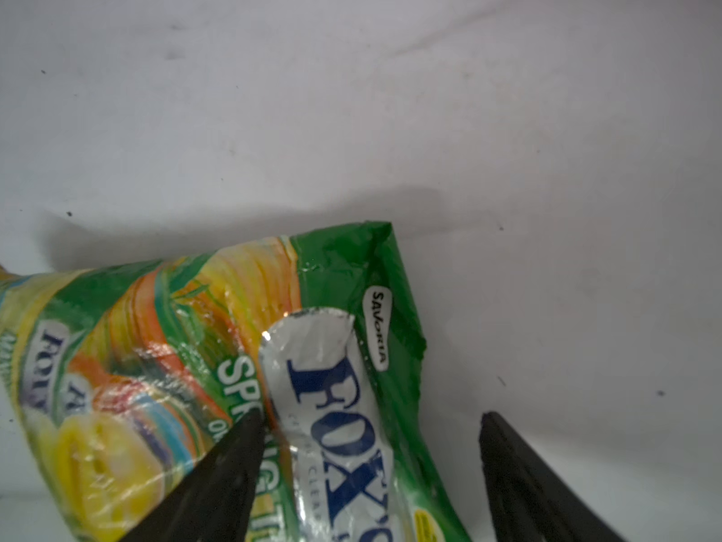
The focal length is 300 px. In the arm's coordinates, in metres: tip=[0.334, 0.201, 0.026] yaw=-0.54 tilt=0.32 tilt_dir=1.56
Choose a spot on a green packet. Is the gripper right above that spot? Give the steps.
Green packet: at (138, 354)
Where the gripper would land: (372, 432)
Error right in the image ≈ -0.061 m
Error up in the image ≈ 0.028 m
Image right, in the arm's axes = (cos(yaw), sin(yaw)) = (cos(-0.54), sin(-0.54)) = (0.858, -0.514)
Image up, in the arm's axes = (-sin(yaw), cos(yaw)) = (0.514, 0.858)
Move = error right × image right + error up × image up = -0.061 × (0.858, -0.514) + 0.028 × (0.514, 0.858) = (-0.038, 0.055) m
Target = tip + move = (0.334, 0.201) + (-0.038, 0.055) = (0.296, 0.256) m
Distance to move = √((-0.038)² + 0.055²) = 0.067 m
Lined up (within 0.02 m)? 0.067 ≥ 0.02, so no
